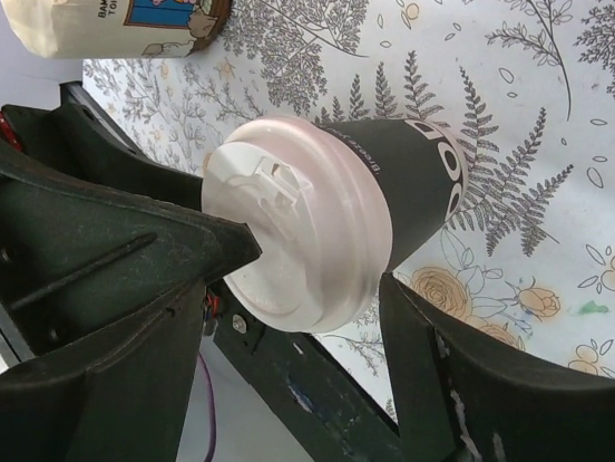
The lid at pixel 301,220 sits 6 in from the camera.
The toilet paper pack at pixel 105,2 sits 10 in from the camera.
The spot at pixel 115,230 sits 6 in from the camera.
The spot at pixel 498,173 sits 9 in from the camera.
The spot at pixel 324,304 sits 6 in from the camera.
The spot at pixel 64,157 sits 8 in from the camera.
